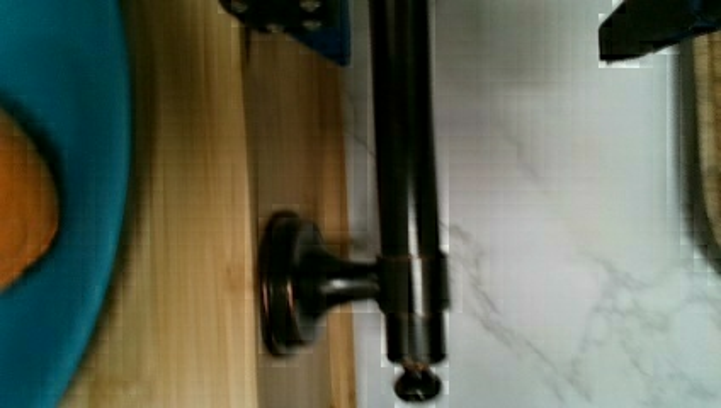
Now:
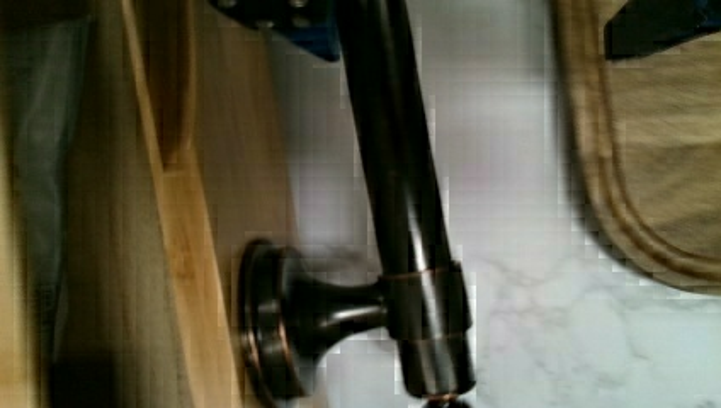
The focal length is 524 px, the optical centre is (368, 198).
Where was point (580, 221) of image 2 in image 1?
[689, 235]
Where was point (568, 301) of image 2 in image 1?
[671, 308]
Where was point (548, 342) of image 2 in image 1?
[646, 344]
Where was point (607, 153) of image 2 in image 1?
out of view
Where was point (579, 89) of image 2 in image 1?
[704, 105]
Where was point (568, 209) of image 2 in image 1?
[682, 221]
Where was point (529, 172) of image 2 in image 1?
[647, 181]
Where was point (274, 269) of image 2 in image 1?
moved
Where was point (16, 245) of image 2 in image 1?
[249, 183]
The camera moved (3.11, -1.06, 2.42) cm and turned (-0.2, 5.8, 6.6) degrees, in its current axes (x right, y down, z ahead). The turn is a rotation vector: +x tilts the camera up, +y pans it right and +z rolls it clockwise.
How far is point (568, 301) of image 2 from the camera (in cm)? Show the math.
In image 1: (671, 308)
Lens distortion: small
With the camera's turn undone = (671, 308) rotated by (0.2, -5.8, -6.6) degrees = (614, 270)
Parallax in x = 614 - 568 = 46 px
Pixels from centre = 614 - 368 = 246 px
Depth = (focal length * move right - pixels from centre * move ahead) / parallax = (524 * 3.11 - 246 * 2.42) / 46 = (1629.64 - 595.32) / 46 = 1034.32 / 46 = 22.5 cm
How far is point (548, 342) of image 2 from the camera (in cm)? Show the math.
In image 1: (646, 344)
Lens distortion: small
With the camera's turn undone = (646, 344) rotated by (0.2, -5.8, -6.6) degrees = (595, 307)
Parallax in x = 595 - 548 = 47 px
Pixels from centre = 595 - 368 = 227 px
Depth = (focal length * move right - pixels from centre * move ahead) / parallax = (524 * 3.11 - 227 * 2.42) / 47 = (1629.64 - 549.34) / 47 = 1080.3 / 47 = 23.0 cm
